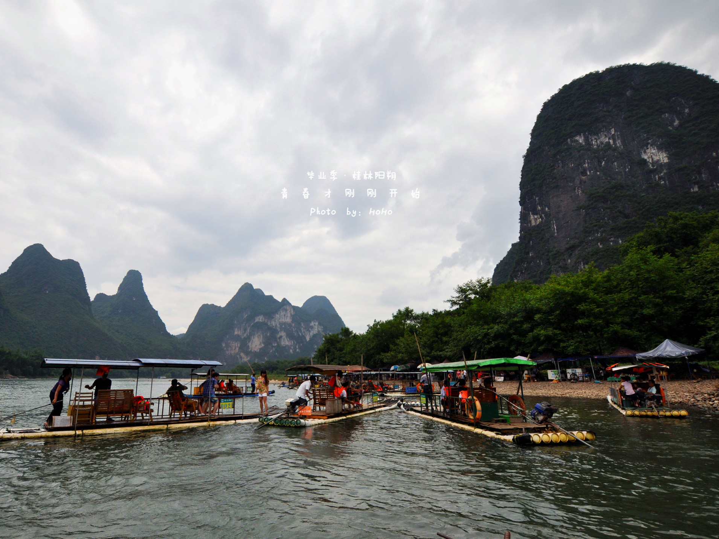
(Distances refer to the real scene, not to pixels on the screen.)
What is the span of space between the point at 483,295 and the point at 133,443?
61.9 meters

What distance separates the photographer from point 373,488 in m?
8.05

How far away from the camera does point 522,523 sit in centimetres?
619

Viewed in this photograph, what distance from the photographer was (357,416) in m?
21.1

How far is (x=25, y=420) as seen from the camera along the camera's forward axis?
19.6 m

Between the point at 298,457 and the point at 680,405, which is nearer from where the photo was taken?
the point at 298,457

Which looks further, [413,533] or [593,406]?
[593,406]

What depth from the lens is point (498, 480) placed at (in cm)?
856

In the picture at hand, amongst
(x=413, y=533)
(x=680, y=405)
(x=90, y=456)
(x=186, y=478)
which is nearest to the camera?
(x=413, y=533)

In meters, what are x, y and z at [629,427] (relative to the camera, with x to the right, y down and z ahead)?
(10.18, 6.01, 14.57)

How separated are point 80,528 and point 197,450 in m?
6.03

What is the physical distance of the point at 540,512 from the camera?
667cm

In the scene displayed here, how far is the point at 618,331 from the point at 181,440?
3672 cm

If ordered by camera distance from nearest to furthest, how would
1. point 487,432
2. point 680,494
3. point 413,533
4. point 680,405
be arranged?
1. point 413,533
2. point 680,494
3. point 487,432
4. point 680,405

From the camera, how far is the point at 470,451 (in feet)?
37.7

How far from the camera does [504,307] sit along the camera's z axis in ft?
164

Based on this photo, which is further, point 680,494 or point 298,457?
point 298,457

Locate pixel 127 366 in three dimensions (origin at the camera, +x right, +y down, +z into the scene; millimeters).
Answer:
(-9584, 4010, 15312)

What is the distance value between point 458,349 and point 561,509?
150ft

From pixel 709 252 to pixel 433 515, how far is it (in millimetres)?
39495

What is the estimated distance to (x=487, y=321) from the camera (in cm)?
5306

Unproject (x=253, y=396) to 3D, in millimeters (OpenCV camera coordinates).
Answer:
(-11529, 13779, 40533)

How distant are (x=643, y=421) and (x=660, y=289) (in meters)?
28.4
